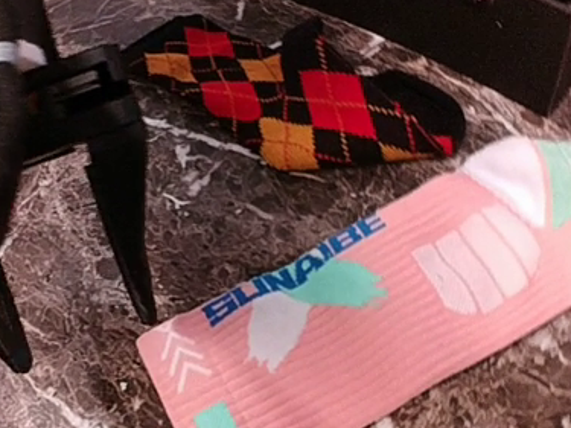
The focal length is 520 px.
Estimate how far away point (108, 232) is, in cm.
17.0
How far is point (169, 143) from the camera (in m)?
0.31
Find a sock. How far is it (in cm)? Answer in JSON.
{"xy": [297, 105], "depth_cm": 28.7}
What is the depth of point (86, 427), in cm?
21.2
